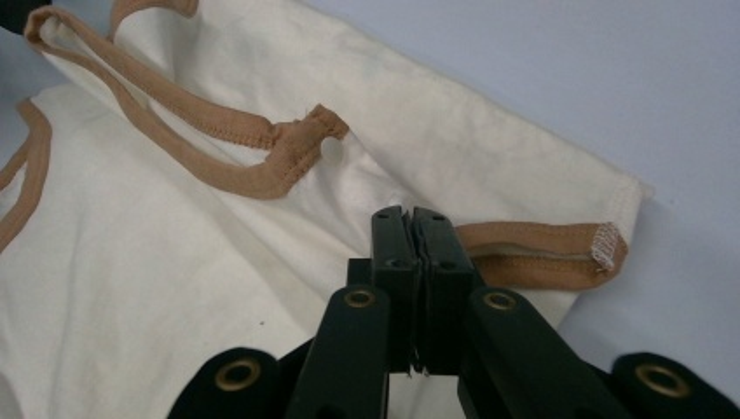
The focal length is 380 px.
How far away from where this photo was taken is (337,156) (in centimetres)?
13.4

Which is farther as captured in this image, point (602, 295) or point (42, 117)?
point (42, 117)

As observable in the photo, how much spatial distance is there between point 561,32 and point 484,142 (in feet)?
0.266

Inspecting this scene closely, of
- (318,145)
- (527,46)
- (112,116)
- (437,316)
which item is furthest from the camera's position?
(112,116)

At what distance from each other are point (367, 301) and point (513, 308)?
2.6 cm

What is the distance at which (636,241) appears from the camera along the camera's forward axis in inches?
5.41

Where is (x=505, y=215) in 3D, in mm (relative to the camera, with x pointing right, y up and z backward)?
(49, -2, -138)

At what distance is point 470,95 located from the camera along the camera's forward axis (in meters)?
0.171

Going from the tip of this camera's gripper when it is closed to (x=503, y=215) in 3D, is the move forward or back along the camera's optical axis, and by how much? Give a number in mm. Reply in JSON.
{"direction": "forward", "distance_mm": 26}

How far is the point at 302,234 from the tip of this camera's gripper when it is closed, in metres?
0.042

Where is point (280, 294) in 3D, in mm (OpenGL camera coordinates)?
(-34, -32, -142)

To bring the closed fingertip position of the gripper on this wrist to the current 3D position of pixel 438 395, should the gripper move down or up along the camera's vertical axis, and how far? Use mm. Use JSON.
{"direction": "down", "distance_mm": 47}

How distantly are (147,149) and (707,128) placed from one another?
0.834ft

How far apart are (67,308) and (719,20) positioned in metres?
0.323

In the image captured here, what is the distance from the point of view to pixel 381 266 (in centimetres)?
7.6

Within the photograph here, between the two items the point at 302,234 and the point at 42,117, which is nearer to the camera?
the point at 302,234

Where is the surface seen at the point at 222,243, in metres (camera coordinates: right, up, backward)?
(-0.063, -0.015, -0.163)

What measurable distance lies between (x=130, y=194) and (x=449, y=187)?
0.505 feet

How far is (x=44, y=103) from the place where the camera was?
9.25 inches

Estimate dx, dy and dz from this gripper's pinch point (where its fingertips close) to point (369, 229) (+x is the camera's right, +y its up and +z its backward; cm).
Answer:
(-0.9, 0.0, -1.2)

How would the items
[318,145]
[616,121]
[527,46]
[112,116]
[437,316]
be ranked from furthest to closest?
[112,116] → [527,46] → [616,121] → [318,145] → [437,316]

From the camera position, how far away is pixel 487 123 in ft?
0.537

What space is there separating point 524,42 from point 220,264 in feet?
0.586

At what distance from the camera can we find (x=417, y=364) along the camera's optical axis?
8.0cm

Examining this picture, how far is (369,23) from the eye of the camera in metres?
0.216

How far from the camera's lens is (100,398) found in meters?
0.132
